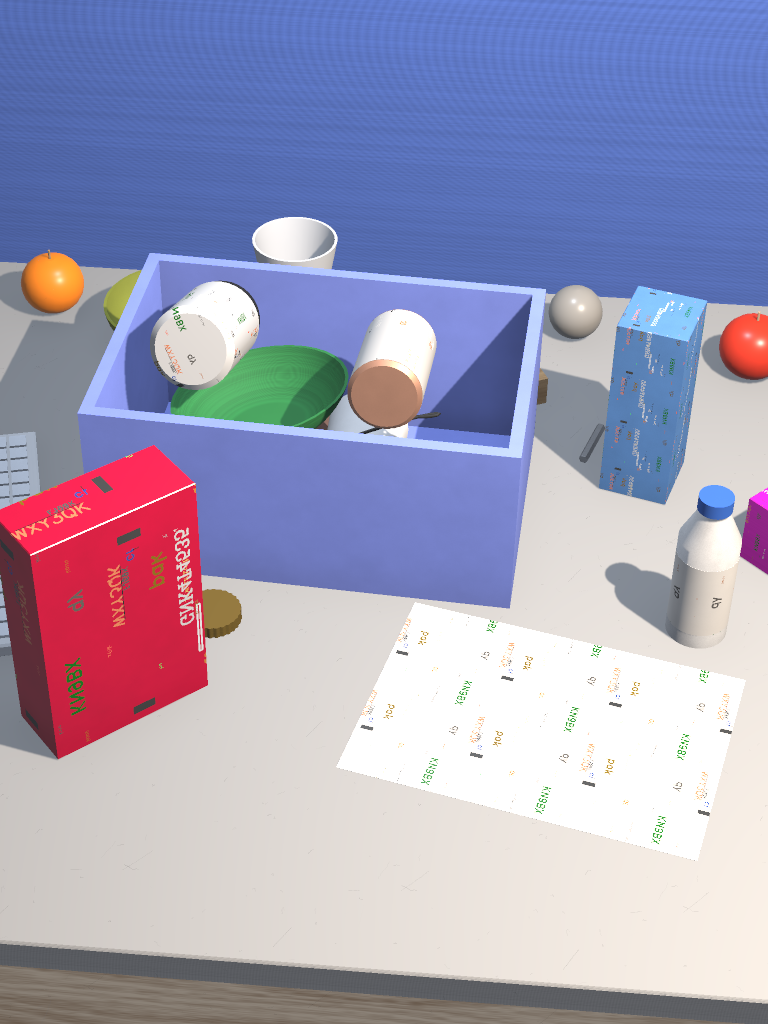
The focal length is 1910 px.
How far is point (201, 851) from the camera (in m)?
1.482
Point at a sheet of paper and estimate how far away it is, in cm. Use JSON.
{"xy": [549, 729], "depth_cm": 158.8}
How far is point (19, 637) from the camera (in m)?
1.511
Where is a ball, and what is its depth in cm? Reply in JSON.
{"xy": [575, 312], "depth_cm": 198.8}
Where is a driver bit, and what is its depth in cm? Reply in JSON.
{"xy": [592, 443], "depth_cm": 187.5}
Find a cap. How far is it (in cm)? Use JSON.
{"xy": [220, 613], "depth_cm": 167.4}
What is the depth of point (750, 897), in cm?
145.6
